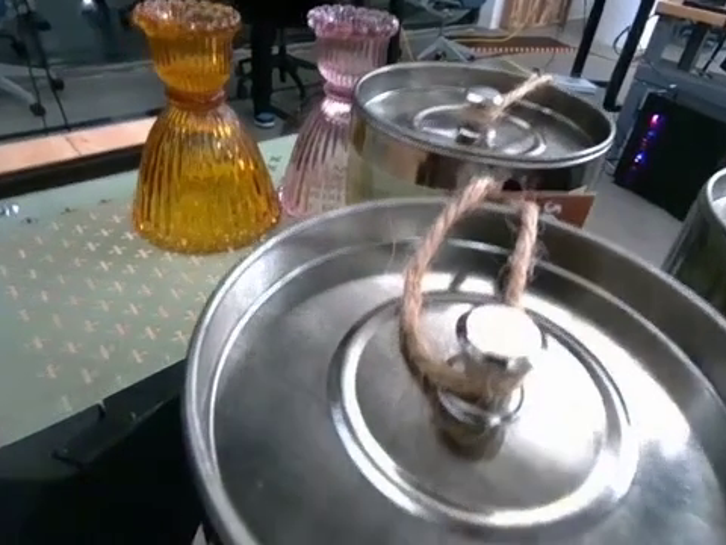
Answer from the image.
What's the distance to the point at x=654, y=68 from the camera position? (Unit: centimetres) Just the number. 237.7
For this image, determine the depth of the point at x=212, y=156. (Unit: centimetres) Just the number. 21.3
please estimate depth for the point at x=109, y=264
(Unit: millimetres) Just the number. 210
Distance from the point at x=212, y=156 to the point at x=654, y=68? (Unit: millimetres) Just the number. 2822
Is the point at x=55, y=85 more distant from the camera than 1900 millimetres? Yes
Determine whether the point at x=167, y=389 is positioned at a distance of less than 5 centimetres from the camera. No
